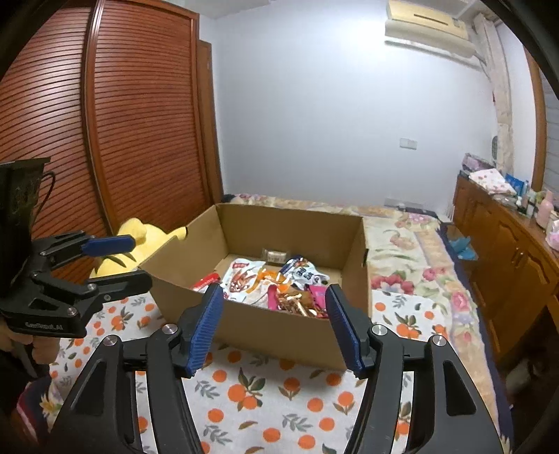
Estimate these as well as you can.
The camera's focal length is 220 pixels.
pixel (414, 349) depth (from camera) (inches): 2.6
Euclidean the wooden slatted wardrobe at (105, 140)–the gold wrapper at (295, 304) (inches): 36.1
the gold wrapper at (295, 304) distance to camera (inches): 12.4
